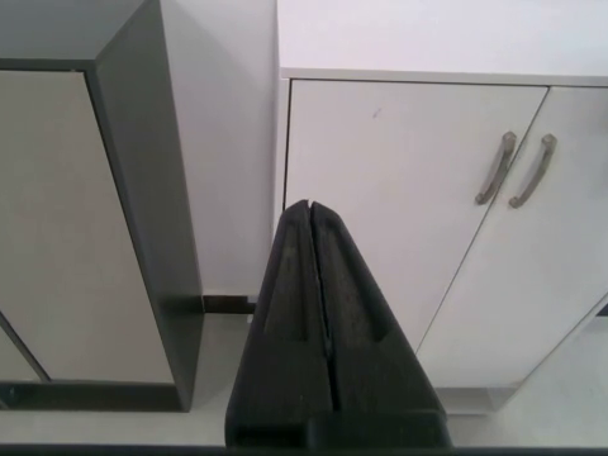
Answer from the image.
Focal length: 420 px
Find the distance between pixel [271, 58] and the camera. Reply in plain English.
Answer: Pixel [271, 58] sits 57.7 centimeters from the camera.
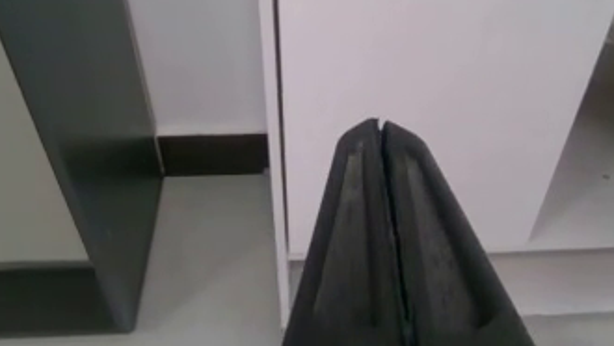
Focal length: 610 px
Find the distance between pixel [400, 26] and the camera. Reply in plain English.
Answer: Pixel [400, 26] sits 38.4 centimeters from the camera.
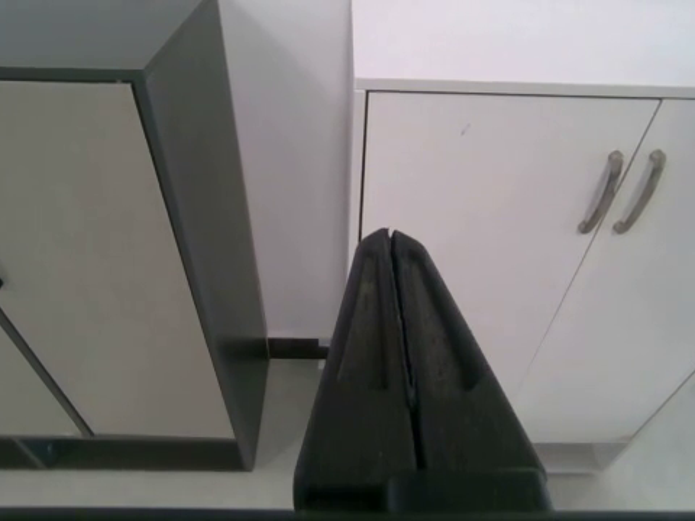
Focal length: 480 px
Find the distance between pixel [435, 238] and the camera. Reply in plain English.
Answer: Pixel [435, 238] sits 43.6 centimeters from the camera.
